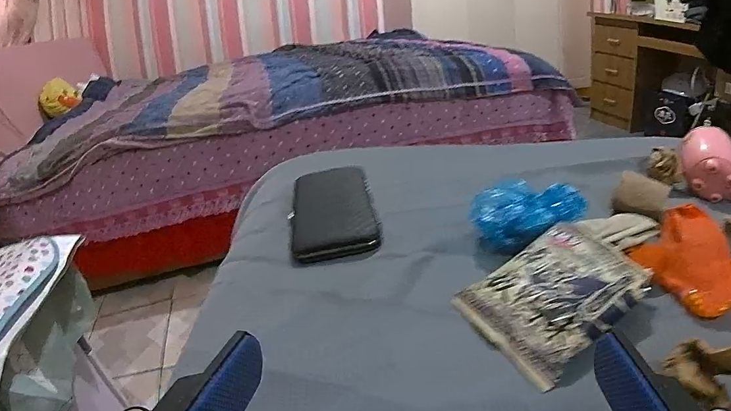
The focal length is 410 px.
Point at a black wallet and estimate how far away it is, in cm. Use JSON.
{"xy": [334, 222], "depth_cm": 36.2}
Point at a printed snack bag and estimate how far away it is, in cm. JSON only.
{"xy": [555, 292], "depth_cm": 25.4}
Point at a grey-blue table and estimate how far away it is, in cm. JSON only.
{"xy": [373, 394], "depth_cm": 21.8}
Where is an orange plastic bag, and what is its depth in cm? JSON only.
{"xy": [693, 258], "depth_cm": 27.7}
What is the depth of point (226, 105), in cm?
101.7
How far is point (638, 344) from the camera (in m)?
0.230
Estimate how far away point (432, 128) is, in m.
1.223
